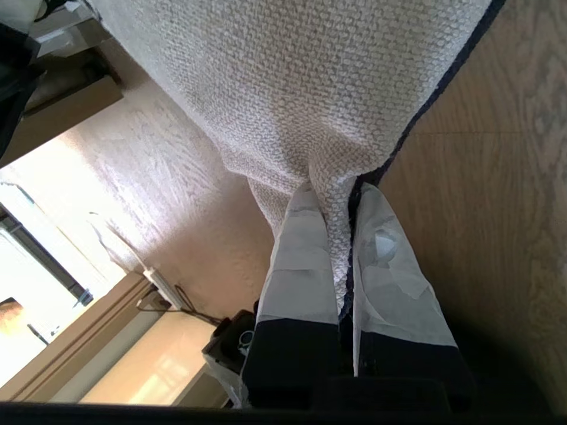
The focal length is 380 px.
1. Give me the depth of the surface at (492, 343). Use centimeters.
52.7 centimeters.
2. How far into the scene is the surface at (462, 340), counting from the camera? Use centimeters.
53.4 centimeters.
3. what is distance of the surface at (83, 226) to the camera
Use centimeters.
176.5 centimeters.
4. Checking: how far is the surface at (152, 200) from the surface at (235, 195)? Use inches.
15.0 inches.
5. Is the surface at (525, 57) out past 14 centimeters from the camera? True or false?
True.
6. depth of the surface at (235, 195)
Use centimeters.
71.5 centimeters.
